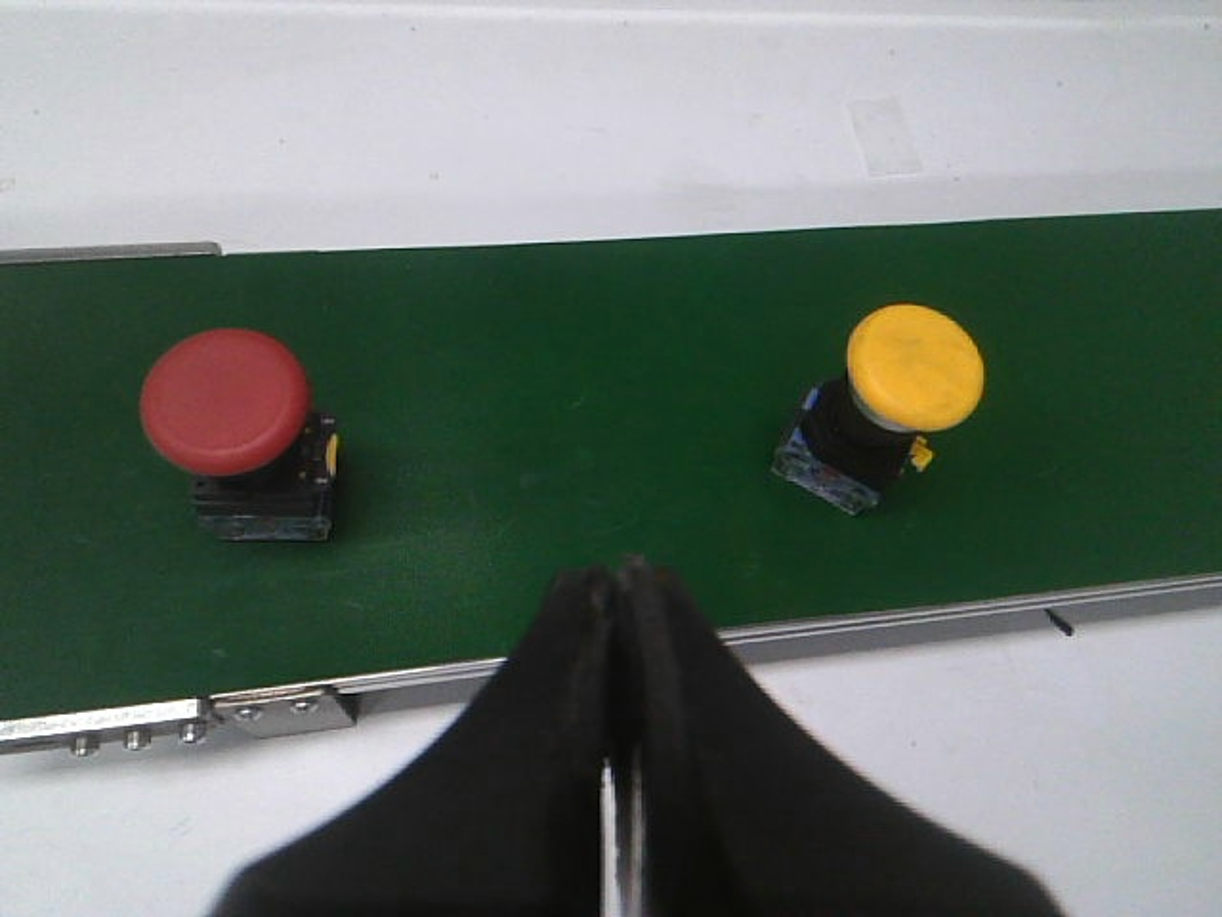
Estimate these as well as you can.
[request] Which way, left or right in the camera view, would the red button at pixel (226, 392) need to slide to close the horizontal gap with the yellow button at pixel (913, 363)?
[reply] right
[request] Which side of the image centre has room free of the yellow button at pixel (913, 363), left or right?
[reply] left
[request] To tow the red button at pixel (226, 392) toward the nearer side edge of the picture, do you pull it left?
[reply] yes
